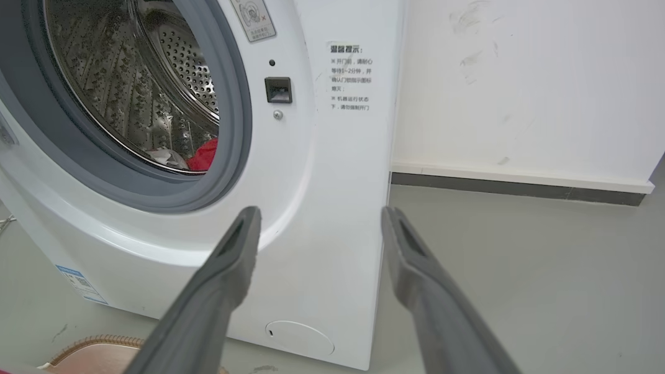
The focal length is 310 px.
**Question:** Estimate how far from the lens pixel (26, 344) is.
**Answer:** Approx. 0.569 meters

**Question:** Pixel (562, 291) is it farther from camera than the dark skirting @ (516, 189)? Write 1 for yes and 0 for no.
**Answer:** 0

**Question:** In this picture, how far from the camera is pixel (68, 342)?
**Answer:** Approx. 0.572 meters

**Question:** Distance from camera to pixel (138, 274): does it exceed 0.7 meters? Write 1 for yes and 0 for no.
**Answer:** 0

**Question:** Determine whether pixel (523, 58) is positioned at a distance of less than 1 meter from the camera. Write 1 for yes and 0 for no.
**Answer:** 1

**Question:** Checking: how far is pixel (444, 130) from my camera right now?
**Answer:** Approx. 0.862 meters

